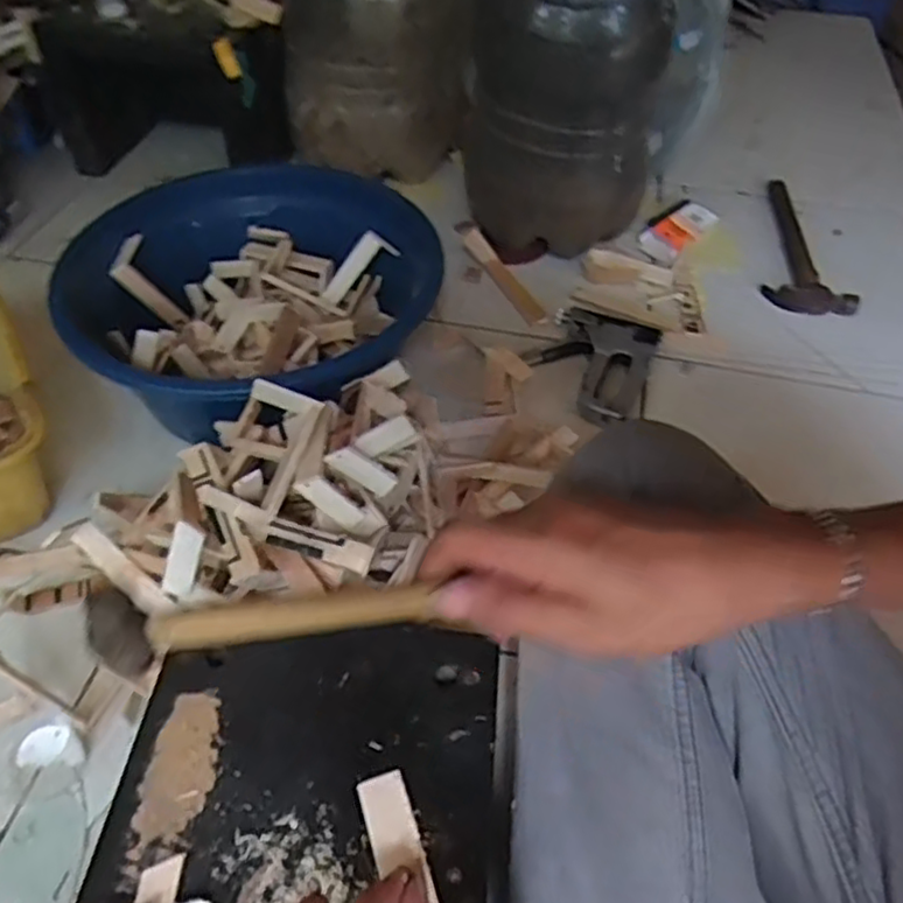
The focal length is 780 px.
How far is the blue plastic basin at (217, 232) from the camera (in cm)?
78.5
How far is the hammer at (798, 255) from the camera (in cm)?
102.1
